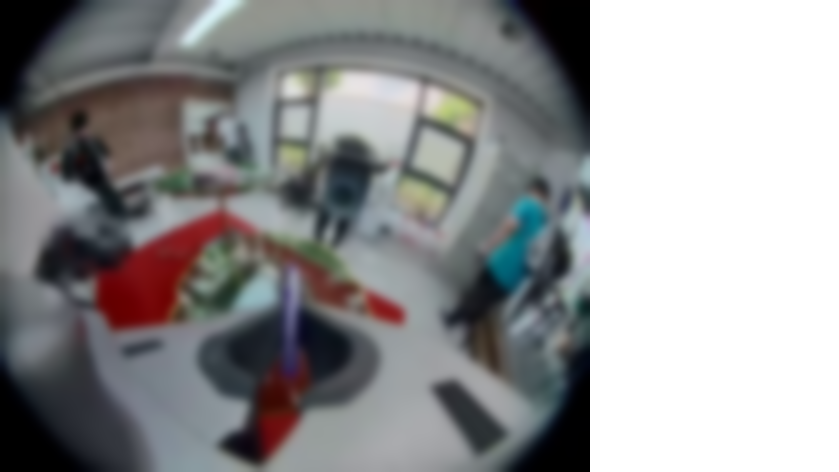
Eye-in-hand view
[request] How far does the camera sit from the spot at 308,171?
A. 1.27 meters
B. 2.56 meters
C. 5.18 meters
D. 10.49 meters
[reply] B. 2.56 meters
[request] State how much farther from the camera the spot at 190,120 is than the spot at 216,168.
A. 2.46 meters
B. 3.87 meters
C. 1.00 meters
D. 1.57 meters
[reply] D. 1.57 meters
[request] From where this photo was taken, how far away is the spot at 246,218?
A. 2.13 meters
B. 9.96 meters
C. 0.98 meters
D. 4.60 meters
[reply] A. 2.13 meters
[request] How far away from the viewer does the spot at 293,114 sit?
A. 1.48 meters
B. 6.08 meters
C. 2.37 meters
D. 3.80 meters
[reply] C. 2.37 meters
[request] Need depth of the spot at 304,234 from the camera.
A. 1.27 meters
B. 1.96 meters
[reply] B. 1.96 meters
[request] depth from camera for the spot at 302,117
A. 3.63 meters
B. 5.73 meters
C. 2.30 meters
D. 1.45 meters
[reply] C. 2.30 meters
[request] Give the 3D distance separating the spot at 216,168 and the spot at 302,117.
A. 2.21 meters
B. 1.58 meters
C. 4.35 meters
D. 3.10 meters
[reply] D. 3.10 meters
